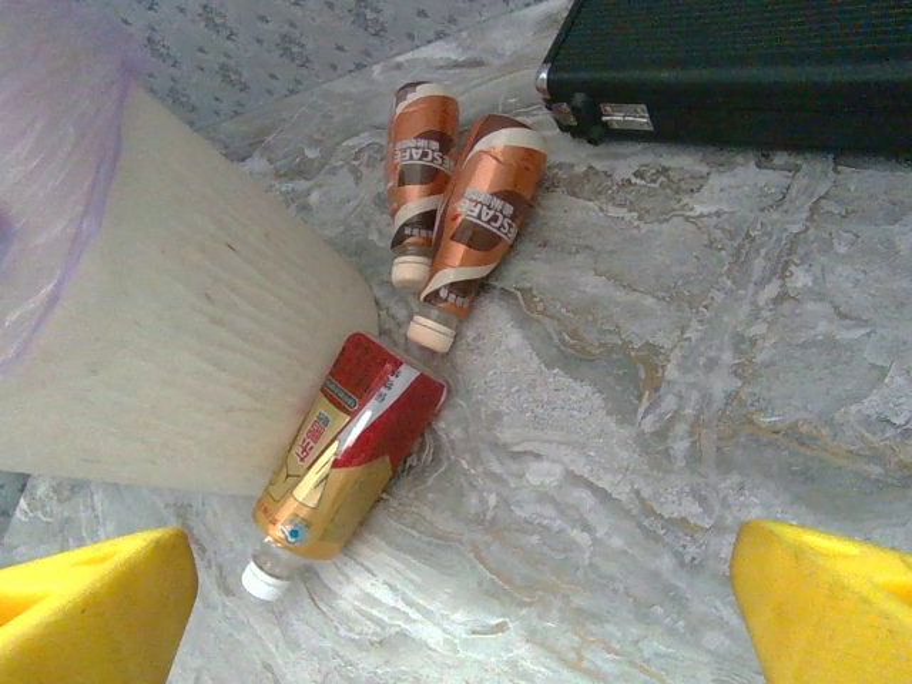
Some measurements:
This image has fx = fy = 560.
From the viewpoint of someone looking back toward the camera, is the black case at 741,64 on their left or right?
left
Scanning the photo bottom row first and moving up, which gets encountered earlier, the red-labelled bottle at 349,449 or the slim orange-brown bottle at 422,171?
the red-labelled bottle
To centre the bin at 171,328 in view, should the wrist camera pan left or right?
left
